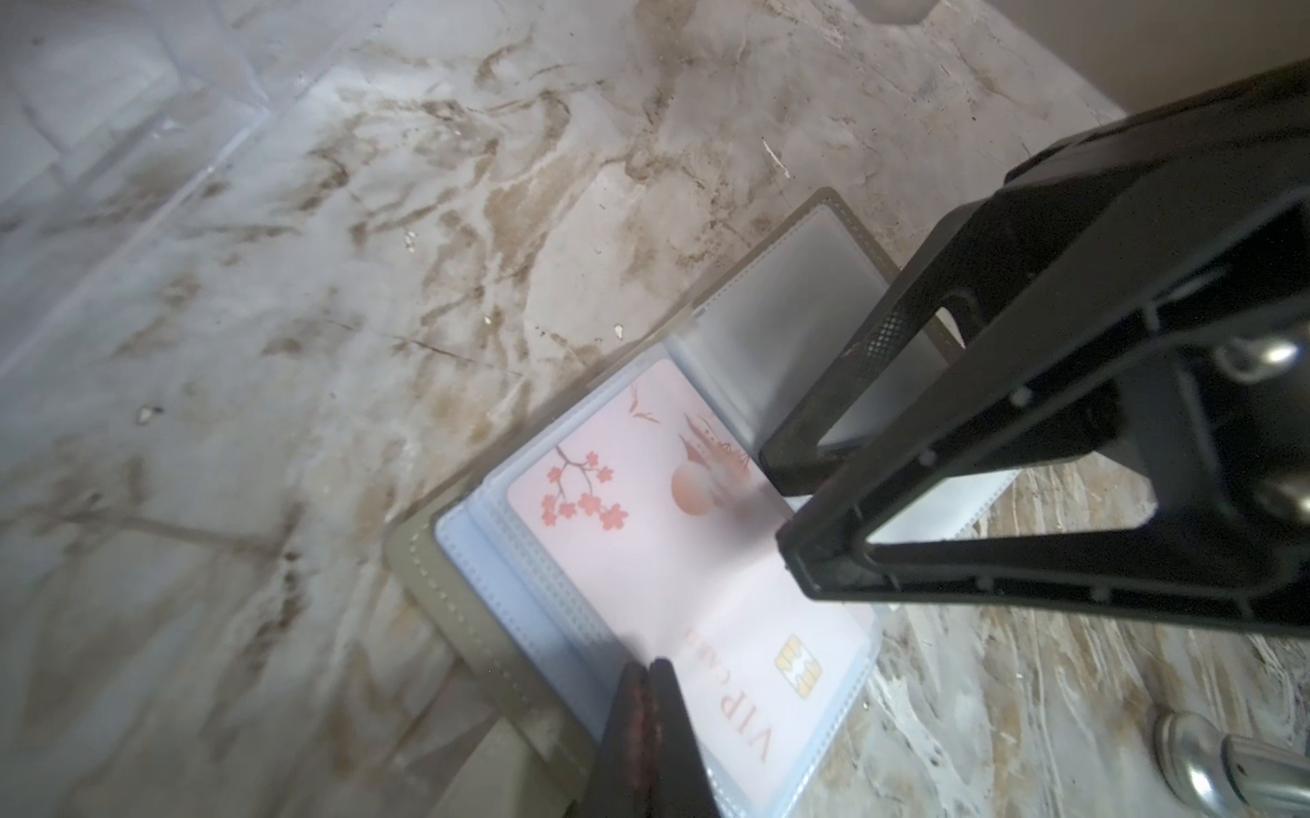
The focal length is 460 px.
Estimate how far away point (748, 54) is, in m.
0.201
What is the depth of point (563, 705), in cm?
9.6
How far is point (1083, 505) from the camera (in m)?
0.189
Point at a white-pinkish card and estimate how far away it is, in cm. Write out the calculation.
Location: (648, 504)
Edges: (583, 424), (822, 717)
Apparent span = √((822 − 583)² + (717 − 424)²) = 378 px
True span ≈ 9.0 cm
Depth = focal length × true span ÷ apparent span = 460 × 9.0 ÷ 378 = 11.0 cm
